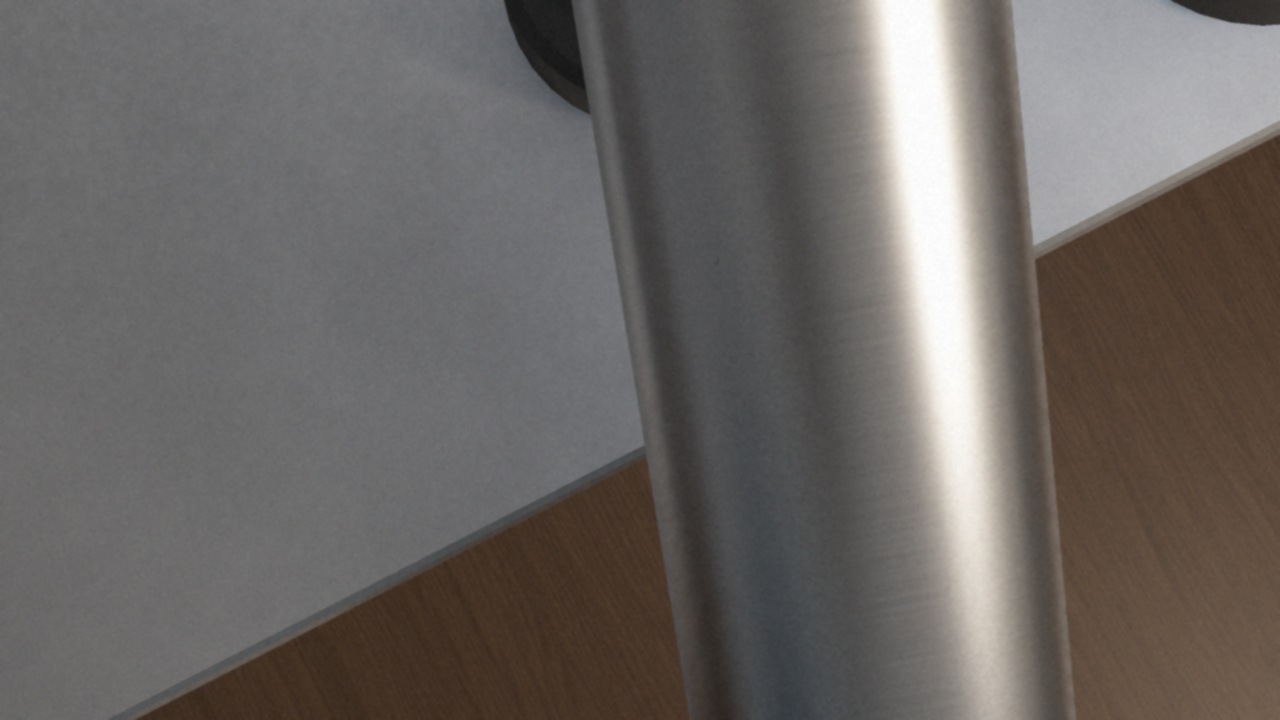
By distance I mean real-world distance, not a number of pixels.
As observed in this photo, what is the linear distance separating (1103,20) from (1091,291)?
3.096 feet

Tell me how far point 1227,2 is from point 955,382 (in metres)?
0.345

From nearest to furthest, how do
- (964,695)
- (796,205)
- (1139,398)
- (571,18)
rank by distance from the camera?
(796,205) → (964,695) → (571,18) → (1139,398)

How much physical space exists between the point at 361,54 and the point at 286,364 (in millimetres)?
91

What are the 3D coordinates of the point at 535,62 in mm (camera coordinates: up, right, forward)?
(82, -29, 525)

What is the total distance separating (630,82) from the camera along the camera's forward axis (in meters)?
0.215

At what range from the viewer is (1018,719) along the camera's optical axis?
0.236 m

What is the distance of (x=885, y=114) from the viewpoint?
207mm

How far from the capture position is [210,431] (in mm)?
531

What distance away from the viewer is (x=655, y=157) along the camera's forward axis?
0.710 feet

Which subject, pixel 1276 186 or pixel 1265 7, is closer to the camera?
pixel 1265 7

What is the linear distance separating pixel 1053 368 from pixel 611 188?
49.89 inches

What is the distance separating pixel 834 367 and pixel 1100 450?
4.188 feet

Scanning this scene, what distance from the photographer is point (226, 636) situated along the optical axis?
0.525m

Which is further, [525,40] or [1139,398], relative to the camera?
[1139,398]

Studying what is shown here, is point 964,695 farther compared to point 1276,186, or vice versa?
point 1276,186

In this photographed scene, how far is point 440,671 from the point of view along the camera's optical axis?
4.695 ft

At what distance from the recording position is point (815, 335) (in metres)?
0.214

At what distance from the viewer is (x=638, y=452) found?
53.1cm

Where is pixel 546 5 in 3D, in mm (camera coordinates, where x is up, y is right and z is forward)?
(94, -25, 508)

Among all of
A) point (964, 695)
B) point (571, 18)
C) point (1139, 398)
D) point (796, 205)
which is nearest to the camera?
point (796, 205)

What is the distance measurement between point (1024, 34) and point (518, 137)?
146mm

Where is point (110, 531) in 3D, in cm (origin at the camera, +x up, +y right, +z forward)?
(-4.7, -14.6, 52.8)
